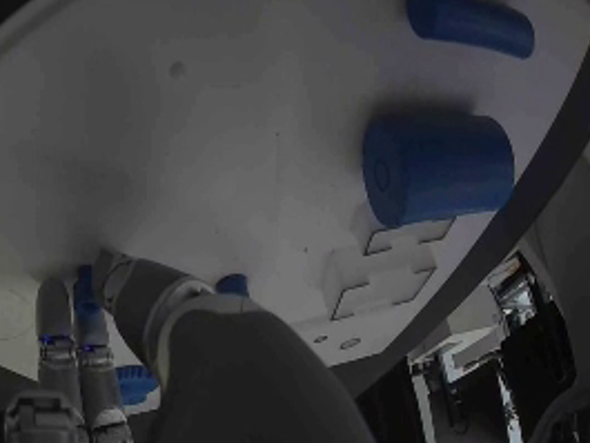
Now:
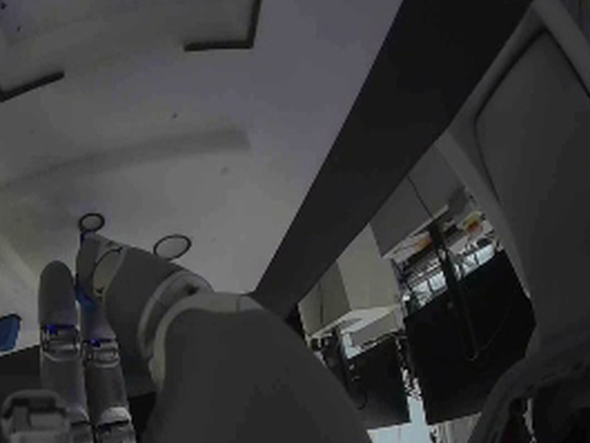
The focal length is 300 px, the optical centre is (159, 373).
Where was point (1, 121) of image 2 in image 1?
[306, 305]
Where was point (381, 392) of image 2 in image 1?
[482, 416]
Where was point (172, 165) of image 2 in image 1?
[365, 316]
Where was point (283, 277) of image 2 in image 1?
[402, 341]
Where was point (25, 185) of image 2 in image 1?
[301, 325]
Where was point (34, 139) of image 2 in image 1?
[314, 310]
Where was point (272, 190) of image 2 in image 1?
[404, 311]
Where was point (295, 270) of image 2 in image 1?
[409, 337]
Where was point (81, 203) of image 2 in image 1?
[321, 331]
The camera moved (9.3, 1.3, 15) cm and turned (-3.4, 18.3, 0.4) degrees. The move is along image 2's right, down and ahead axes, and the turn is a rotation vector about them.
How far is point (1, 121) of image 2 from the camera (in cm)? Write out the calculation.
Match in image 1: (306, 305)
Lens distortion: too large to triangulate
Depth by eye ≈ 7.9 cm
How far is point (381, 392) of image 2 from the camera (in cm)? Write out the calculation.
Match in image 1: (482, 416)
Lens distortion: too large to triangulate
Depth by eye ≈ 132.1 cm
